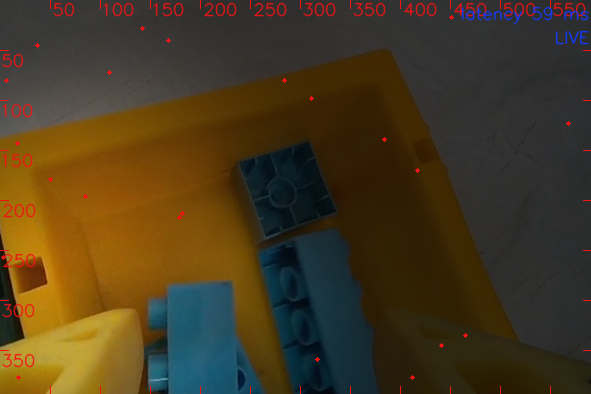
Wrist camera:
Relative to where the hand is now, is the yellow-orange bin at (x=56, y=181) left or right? left
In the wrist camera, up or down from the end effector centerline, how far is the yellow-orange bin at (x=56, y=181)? up 0.9cm
